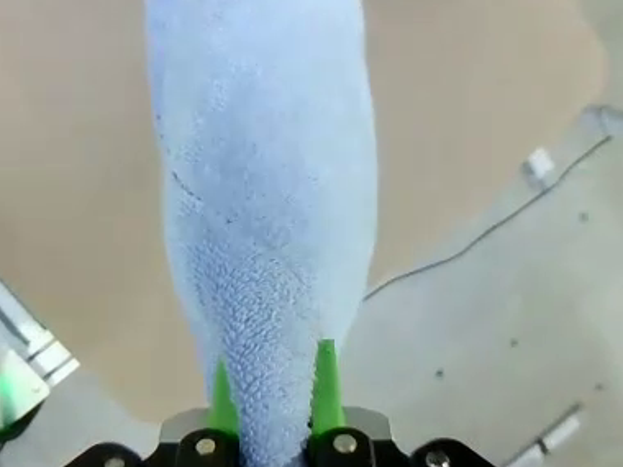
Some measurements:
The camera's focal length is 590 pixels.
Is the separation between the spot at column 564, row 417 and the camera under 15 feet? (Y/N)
Y
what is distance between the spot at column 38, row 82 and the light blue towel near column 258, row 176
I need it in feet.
1.3 feet
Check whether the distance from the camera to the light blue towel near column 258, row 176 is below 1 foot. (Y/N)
Y
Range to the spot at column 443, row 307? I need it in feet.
5.5 feet
